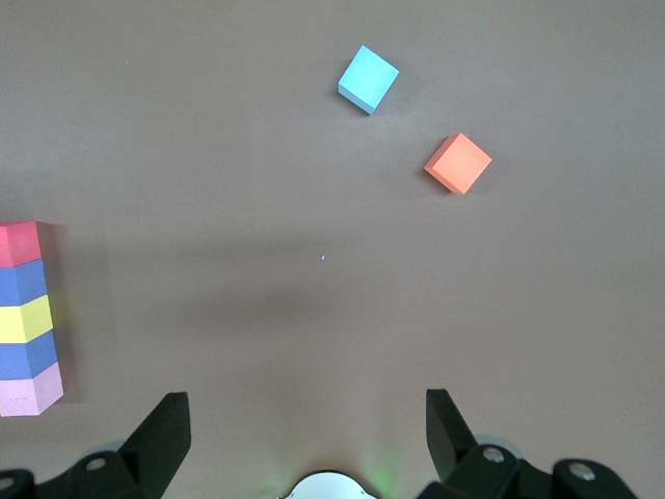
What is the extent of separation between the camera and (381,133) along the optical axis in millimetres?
607

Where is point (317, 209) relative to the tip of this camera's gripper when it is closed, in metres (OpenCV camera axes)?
(-0.017, -0.125, 0.466)

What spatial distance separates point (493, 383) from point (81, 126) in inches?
30.78

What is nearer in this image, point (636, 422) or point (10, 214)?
point (10, 214)

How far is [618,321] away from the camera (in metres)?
0.66

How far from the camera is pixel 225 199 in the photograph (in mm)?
628

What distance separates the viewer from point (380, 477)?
0.72 meters

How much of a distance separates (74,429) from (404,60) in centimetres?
83.4

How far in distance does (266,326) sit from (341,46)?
1.478ft

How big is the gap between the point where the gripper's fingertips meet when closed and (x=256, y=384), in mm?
566

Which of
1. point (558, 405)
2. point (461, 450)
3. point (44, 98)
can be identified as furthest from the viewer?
point (558, 405)

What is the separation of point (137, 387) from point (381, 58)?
2.198ft

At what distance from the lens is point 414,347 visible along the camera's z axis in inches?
26.51

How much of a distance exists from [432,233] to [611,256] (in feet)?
0.95

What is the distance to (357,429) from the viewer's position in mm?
705

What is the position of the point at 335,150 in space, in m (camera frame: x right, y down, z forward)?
(0.000, -0.154, 0.612)

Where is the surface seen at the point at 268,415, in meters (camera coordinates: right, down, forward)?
(-0.116, 0.287, 0.701)

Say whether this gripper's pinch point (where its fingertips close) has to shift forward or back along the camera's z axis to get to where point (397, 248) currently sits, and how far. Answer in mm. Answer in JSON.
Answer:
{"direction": "forward", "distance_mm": 477}

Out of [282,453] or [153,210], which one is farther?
[282,453]

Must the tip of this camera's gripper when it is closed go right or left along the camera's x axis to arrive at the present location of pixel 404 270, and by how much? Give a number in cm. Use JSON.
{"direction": "right", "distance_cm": 12.3}

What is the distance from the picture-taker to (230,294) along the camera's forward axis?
658 mm

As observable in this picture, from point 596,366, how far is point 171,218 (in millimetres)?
746

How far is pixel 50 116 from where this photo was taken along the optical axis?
0.61 meters

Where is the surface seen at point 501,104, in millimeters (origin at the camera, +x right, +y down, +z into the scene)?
(248, -219, 596)

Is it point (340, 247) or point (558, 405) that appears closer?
point (340, 247)

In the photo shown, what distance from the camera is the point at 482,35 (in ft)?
1.90

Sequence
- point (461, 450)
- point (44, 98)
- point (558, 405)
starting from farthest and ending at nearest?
point (558, 405)
point (44, 98)
point (461, 450)
